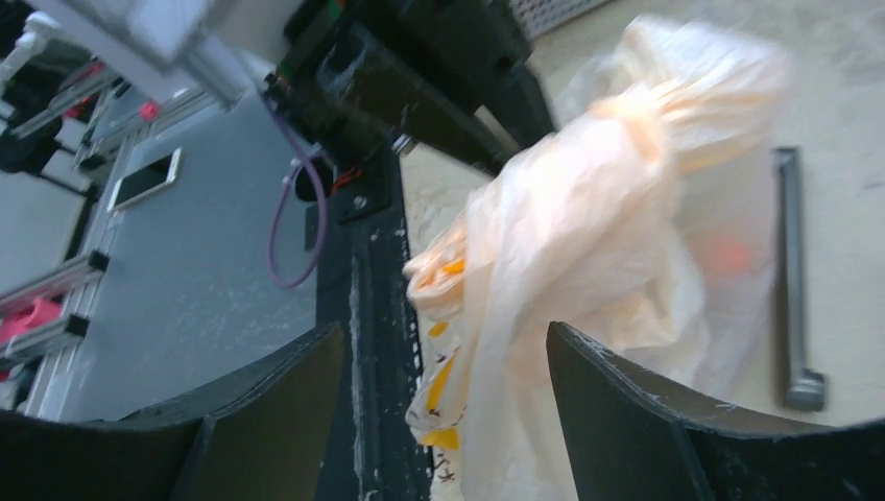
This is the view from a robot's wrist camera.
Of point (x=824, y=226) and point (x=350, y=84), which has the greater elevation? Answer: point (x=350, y=84)
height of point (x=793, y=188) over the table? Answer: 2.4 centimetres
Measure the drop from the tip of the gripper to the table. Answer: 22.4 centimetres
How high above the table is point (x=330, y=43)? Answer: 29.2 centimetres
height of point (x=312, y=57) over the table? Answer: 29.2 centimetres
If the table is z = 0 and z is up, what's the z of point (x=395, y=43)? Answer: 28.1 centimetres
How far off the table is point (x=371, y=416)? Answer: 0.0 centimetres
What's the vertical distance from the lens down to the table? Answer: 35.4 centimetres
